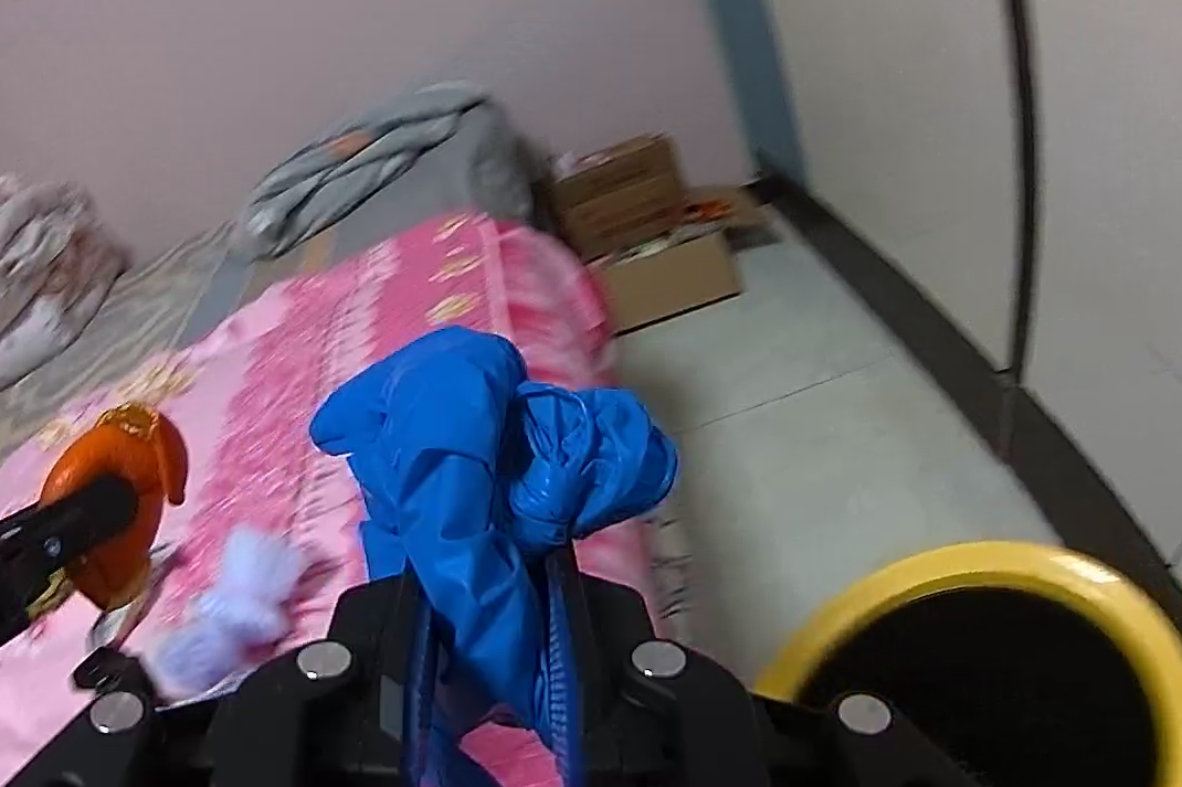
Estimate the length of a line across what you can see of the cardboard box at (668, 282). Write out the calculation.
True size ≈ 15.4 cm
Endpoints: (658, 250), (679, 313)
Size in pixels = √((679 - 658)² + (313 - 250)²) = 66 px
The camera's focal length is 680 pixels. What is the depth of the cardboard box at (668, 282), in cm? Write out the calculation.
Depth = focal length · true size / size in pixels = 680 · 15.4 / 66 = 158.7 cm
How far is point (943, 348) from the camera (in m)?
0.982
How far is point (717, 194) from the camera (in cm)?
167.8
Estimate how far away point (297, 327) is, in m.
0.799
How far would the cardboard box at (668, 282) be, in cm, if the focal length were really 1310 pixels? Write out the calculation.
Depth = focal length · true size / size in pixels = 1310 · 15.4 / 66 = 305.7 cm
